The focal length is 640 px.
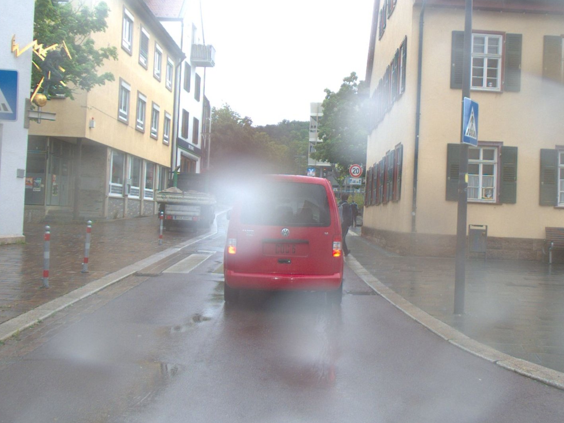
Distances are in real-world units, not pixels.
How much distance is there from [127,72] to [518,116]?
20.1m

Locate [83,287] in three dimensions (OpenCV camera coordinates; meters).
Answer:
(-3.05, 1.11, 10.04)

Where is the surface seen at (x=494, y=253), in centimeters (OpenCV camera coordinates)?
(597, 114, 1770)

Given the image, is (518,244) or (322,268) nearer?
(322,268)

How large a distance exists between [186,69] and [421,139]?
29.1 metres

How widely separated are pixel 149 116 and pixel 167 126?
4823 mm

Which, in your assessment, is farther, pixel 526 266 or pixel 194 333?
pixel 526 266

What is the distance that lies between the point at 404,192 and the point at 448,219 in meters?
1.49

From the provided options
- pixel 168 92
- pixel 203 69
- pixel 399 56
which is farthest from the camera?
pixel 203 69

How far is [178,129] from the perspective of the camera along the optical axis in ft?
140

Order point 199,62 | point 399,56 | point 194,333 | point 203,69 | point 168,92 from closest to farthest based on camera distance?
1. point 194,333
2. point 399,56
3. point 168,92
4. point 199,62
5. point 203,69

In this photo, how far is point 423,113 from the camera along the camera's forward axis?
17894mm

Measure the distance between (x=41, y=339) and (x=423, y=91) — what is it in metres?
12.2

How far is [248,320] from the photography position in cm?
817

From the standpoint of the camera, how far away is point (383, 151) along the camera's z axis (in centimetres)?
2379

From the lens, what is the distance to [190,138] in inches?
1835

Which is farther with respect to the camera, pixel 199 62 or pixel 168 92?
pixel 199 62

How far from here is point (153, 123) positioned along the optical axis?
122 feet

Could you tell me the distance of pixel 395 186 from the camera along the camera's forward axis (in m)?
20.1

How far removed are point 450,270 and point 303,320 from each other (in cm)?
1035

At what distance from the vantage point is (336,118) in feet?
115

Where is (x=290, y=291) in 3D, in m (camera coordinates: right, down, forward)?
(0.12, 1.01, 8.52)

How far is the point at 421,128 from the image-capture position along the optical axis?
17.9m
